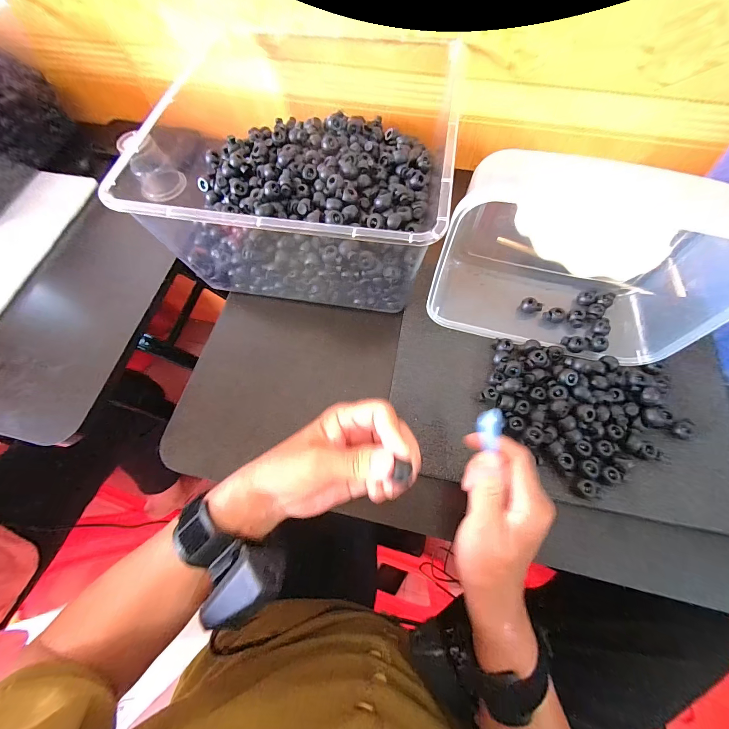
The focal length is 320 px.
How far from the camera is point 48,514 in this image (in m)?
0.496

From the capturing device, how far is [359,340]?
36.6 cm

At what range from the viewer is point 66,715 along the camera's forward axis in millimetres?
172

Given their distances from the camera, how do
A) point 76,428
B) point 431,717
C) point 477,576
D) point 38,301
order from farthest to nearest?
point 38,301
point 76,428
point 431,717
point 477,576

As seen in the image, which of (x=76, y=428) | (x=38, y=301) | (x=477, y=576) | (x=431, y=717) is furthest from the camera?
(x=38, y=301)

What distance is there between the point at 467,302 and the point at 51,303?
21.37 inches

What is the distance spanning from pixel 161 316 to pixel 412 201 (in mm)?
447

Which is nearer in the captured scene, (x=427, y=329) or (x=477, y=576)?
(x=477, y=576)

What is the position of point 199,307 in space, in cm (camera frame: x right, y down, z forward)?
(-30.9, -10.6, 59.5)

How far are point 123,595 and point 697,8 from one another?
2.323 ft

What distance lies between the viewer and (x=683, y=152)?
381 mm

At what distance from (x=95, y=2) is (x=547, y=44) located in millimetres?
547

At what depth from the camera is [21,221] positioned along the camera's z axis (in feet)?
1.566

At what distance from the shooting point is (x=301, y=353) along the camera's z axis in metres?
0.369

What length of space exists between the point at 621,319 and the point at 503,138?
290mm

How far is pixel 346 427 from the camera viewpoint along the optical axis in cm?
23.7

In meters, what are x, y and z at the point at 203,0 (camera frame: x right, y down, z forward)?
(-0.199, -0.450, 0.393)

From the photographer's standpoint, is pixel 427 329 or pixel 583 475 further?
pixel 427 329

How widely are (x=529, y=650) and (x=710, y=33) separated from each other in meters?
0.581

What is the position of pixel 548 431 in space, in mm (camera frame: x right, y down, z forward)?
(177, 64, 306)

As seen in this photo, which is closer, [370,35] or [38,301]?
[370,35]

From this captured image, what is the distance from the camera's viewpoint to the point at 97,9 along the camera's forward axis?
40.0cm

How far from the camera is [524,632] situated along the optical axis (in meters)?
0.239
